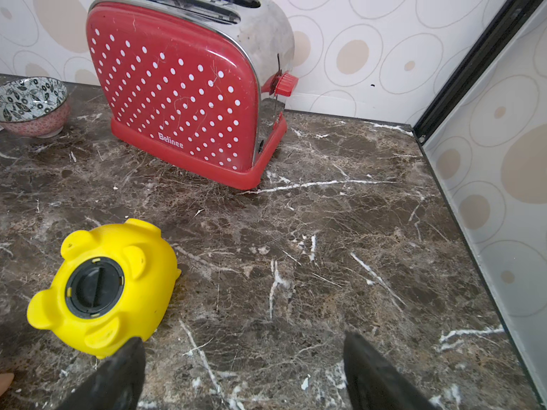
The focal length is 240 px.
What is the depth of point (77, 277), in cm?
20.0
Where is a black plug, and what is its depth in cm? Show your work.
Position in the image: (94, 286)
Opposite edges: (66, 287), (123, 287)
Apparent span = 123 - 66 = 57 px
Real span: about 4.5 cm
Depth = focal length * real span / apparent span = 240 * 4.5 / 57 = 18.9 cm
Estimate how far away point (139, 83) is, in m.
0.309
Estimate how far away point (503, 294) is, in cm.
35.6
